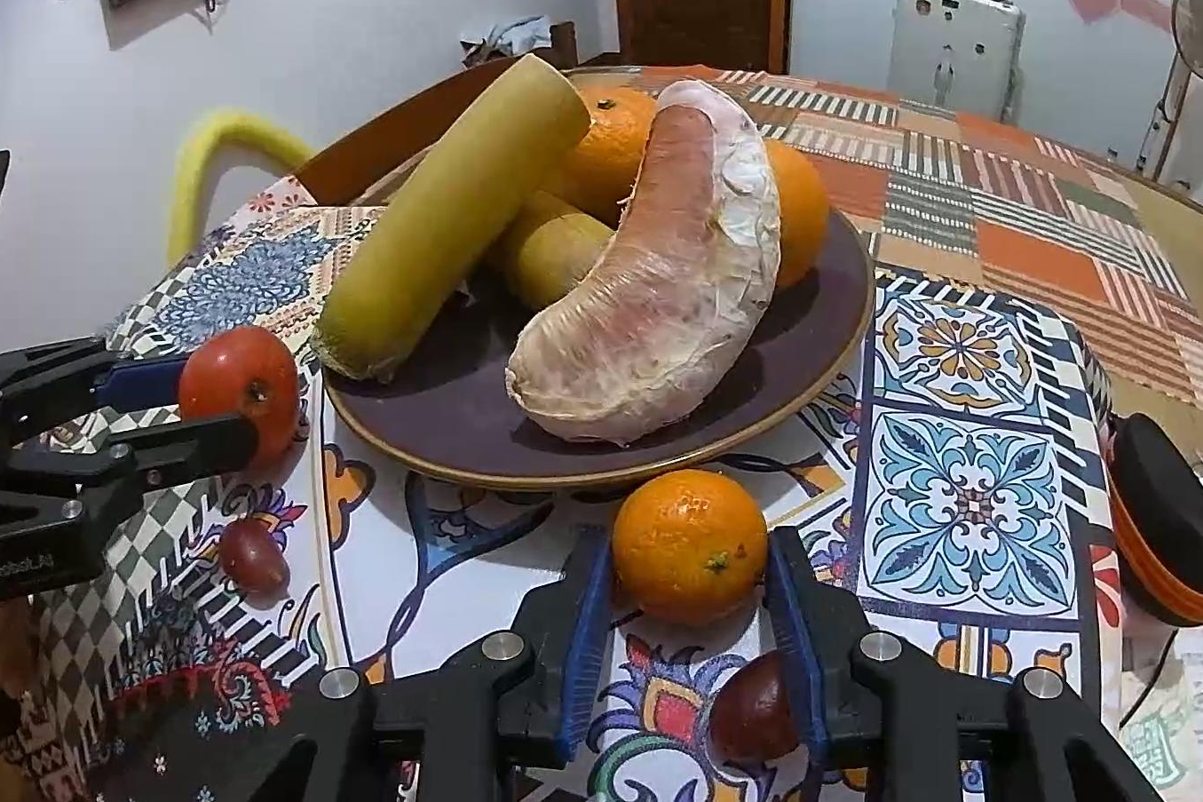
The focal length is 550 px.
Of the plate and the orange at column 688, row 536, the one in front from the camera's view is the orange.
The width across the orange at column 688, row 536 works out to 0.03 metres.
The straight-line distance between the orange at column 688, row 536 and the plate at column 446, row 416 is 0.08 metres.
